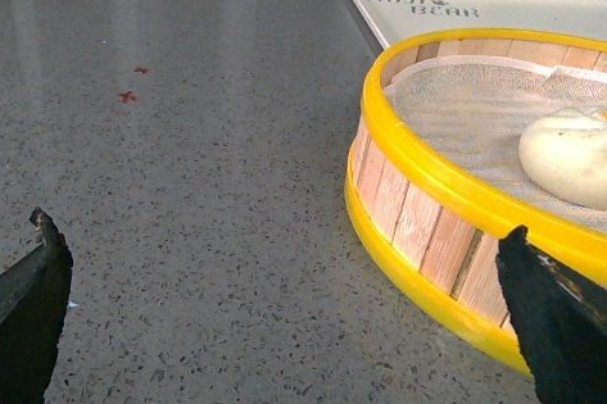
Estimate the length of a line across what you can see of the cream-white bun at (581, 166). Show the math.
True span ≈ 4.6 cm
Edge pixels: (581, 110), (581, 205)
Span in the image = 205 - 110 = 95 px
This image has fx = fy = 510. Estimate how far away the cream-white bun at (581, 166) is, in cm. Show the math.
Depth = focal length * true span / span in the image = 510 * 4.6 / 95 = 24.7 cm
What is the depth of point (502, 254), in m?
0.100
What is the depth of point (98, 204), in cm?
27.2
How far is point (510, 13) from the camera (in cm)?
61.3
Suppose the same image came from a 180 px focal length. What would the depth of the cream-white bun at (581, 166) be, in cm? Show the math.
Depth = focal length * true span / span in the image = 180 * 4.6 / 95 = 8.7 cm
